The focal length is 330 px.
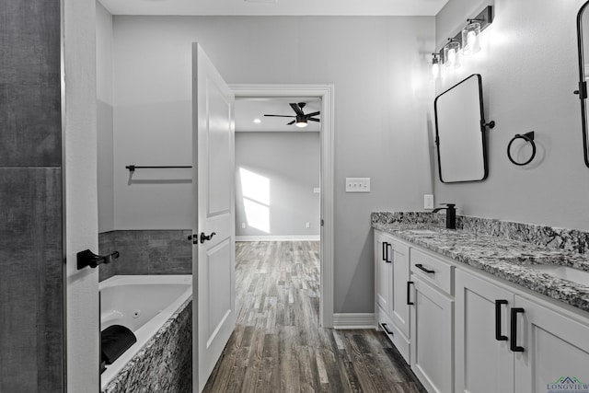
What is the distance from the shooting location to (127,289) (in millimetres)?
2525

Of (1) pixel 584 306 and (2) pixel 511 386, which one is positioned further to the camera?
(2) pixel 511 386

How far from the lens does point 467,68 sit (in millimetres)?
2381

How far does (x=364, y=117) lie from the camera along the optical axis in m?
2.79

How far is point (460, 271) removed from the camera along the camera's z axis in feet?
4.70

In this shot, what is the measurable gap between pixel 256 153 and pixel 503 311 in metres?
6.93

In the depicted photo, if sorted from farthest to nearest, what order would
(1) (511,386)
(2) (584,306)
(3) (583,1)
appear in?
(3) (583,1) → (1) (511,386) → (2) (584,306)

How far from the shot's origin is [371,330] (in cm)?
273

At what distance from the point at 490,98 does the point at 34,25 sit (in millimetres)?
2296

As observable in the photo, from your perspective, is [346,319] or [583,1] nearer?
[583,1]

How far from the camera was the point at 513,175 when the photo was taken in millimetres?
1896

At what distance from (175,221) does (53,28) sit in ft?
6.47

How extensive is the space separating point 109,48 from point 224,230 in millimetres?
1739

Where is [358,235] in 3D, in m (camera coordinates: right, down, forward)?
(0.54, 0.33, 2.82)

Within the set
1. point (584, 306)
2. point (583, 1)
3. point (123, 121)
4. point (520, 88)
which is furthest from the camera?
point (123, 121)

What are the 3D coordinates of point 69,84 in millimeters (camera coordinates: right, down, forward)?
(-652, -326, 968)

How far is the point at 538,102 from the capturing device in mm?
1705

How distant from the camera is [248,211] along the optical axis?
7.78 m

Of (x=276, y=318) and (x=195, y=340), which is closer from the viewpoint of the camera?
(x=195, y=340)

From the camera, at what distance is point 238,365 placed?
217cm

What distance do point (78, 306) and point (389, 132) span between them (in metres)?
2.47

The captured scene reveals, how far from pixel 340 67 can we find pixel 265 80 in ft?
2.10

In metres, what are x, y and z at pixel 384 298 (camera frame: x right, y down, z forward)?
(0.68, 0.78, 2.54)
